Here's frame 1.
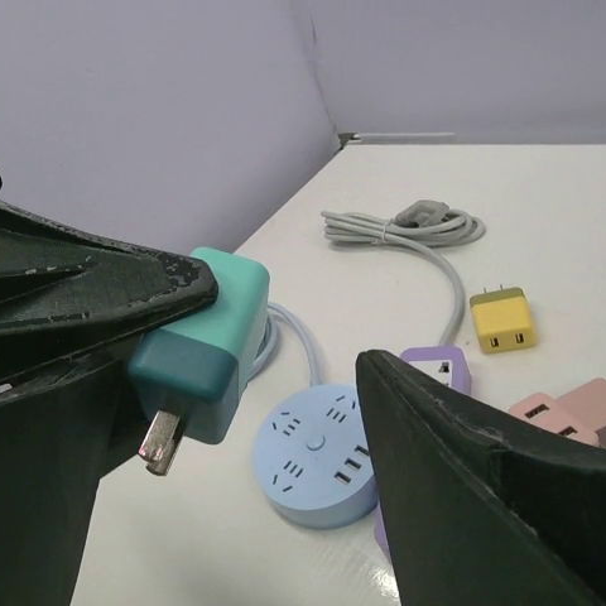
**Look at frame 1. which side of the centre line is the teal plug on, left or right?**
Left.

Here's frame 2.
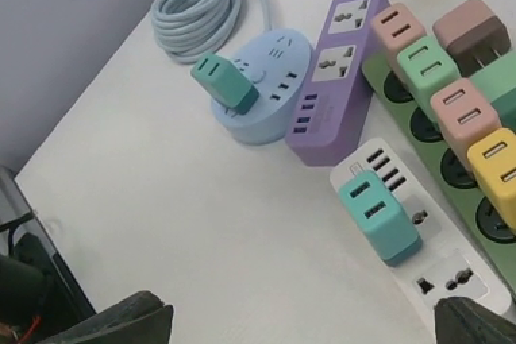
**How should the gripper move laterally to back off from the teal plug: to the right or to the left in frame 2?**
Left.

